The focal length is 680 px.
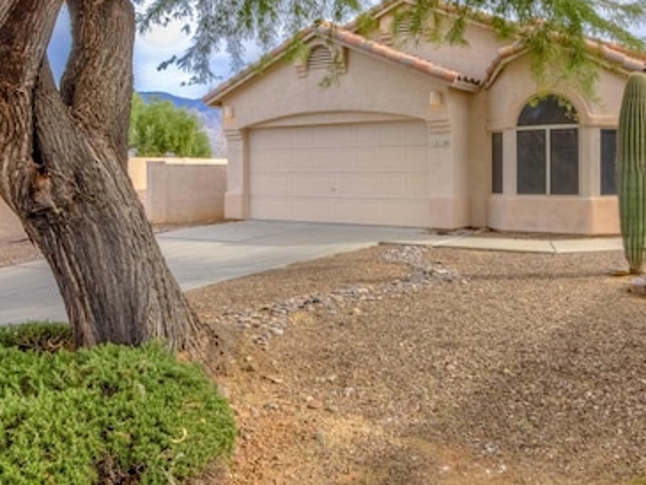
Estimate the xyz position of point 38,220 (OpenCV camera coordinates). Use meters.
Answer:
(-1.82, -0.14, 4.42)

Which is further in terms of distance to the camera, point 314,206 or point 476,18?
point 314,206

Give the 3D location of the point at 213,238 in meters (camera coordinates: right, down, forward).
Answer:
(-2.44, -0.10, 15.32)

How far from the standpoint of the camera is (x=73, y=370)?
12.6ft

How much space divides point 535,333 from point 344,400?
8.00 feet

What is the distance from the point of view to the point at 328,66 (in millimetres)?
16719

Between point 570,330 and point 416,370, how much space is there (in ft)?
6.49

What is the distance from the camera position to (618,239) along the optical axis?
13672 mm

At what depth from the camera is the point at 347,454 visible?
429 cm

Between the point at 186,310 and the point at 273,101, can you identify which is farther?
the point at 273,101

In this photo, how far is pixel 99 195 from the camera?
462cm

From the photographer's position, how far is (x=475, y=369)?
5683 mm

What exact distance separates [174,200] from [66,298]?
600 inches

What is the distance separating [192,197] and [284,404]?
1558cm

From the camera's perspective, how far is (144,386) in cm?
378

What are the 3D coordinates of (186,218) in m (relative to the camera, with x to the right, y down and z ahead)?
(-3.93, -0.70, 19.86)

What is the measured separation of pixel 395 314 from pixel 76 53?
4189 mm

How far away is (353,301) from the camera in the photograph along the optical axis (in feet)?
26.6

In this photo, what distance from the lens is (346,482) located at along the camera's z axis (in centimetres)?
395

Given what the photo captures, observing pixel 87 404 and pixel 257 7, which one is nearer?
pixel 87 404

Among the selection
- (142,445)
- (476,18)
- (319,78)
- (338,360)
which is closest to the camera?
(142,445)

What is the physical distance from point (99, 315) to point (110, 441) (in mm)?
1423

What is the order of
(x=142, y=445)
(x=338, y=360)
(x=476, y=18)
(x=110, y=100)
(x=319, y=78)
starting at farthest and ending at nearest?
(x=319, y=78), (x=476, y=18), (x=338, y=360), (x=110, y=100), (x=142, y=445)
